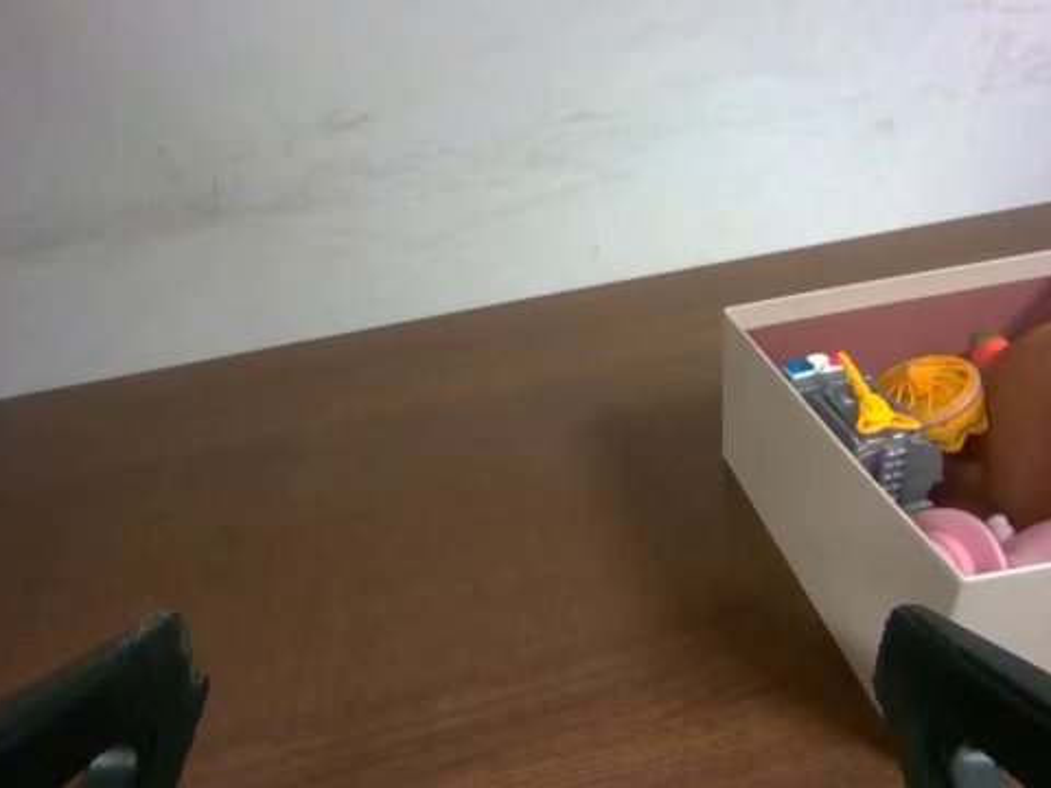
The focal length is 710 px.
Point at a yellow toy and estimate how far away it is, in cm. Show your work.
Position in the image: (929, 384)
Endpoints: (913, 359), (979, 432)
Size in the image = √((979 − 913)² + (432 − 359)²) = 98 px
Physical size ≈ 4.4 cm
Depth = focal length × physical size ÷ size in the image = 710 × 4.4 ÷ 98 = 31.9 cm
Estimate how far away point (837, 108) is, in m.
0.596
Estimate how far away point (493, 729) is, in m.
0.277
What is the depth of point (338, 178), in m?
0.560
